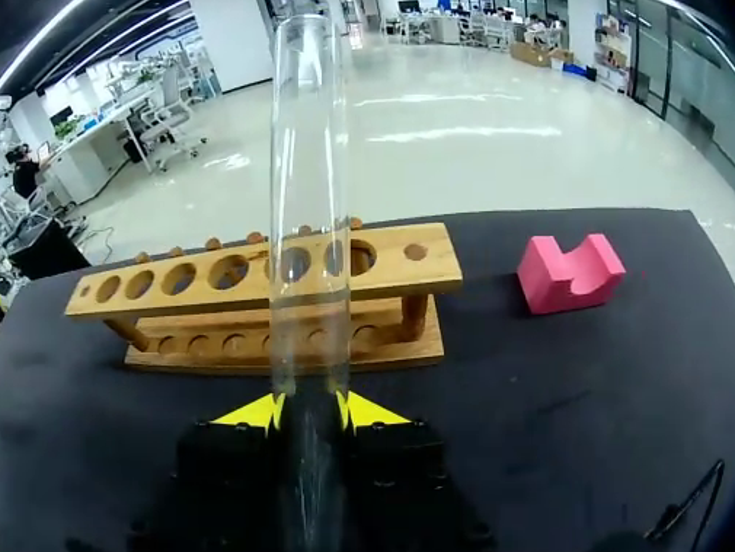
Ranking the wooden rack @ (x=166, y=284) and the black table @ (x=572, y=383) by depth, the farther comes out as the black table.
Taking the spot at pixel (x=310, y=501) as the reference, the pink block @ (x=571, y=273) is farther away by 4.0 inches.
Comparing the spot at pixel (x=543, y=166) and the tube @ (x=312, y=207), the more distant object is the spot at pixel (x=543, y=166).
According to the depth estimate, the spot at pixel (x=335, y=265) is 3.3 inches from the camera.
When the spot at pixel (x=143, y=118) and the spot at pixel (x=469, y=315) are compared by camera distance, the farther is the spot at pixel (x=143, y=118).
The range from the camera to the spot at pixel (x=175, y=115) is 86.6 inches.
